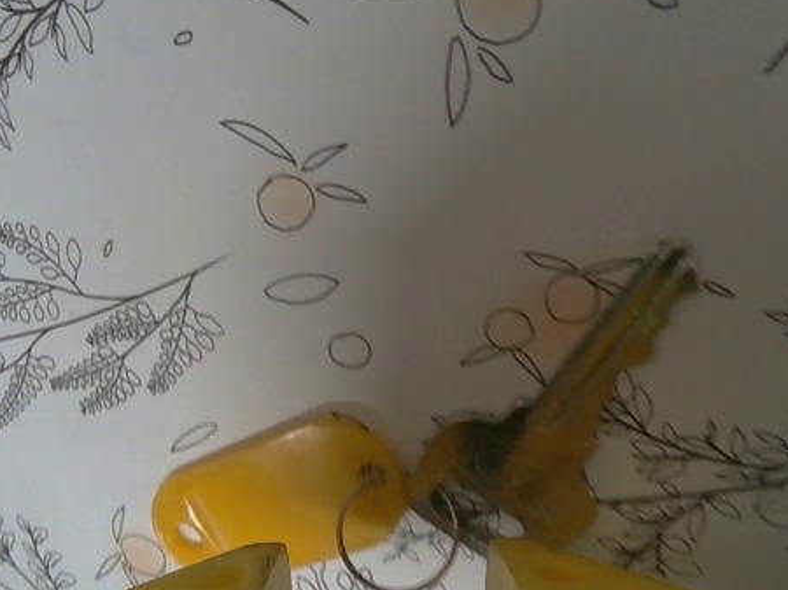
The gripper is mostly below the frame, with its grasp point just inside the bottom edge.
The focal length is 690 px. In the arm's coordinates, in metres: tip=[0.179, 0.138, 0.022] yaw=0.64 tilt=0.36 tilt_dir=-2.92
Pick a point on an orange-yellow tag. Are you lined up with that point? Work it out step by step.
Orange-yellow tag: at (275, 489)
Going straight down, the gripper lands at: (411, 524)
Error right in the picture ≈ -0.022 m
Error up in the picture ≈ 0.003 m
Picture right, in the arm's axes = (cos(yaw), sin(yaw)) = (cos(0.64), sin(0.64)) = (0.802, 0.597)
Picture up, in the arm's axes = (-sin(yaw), cos(yaw)) = (-0.597, 0.802)
Move = error right × picture right + error up × picture up = -0.022 × (0.802, 0.597) + 0.003 × (-0.597, 0.802) = (-0.019, -0.011) m
Goal = tip + move = (0.179, 0.138) + (-0.019, -0.011) = (0.160, 0.127) m
Distance to move = √((-0.019)² + (-0.011)²) = 0.022 m
Lined up (within 0.02 m)? 0.022 ≥ 0.02, so no
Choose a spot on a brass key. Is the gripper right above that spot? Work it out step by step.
Brass key: at (578, 412)
Going straight down, the gripper lands at: (411, 524)
Error right in the picture ≈ 0.023 m
Error up in the picture ≈ 0.022 m
Picture right, in the arm's axes = (cos(yaw), sin(yaw)) = (cos(0.64), sin(0.64)) = (0.802, 0.597)
Picture up, in the arm's axes = (-sin(yaw), cos(yaw)) = (-0.597, 0.802)
Move = error right × picture right + error up × picture up = 0.023 × (0.802, 0.597) + 0.022 × (-0.597, 0.802) = (0.005, 0.031) m
Goal = tip + move = (0.179, 0.138) + (0.005, 0.031) = (0.184, 0.169) m
Distance to move = √(0.005² + 0.031²) = 0.031 m
Lined up (within 0.02 m)? 0.031 ≥ 0.02, so no
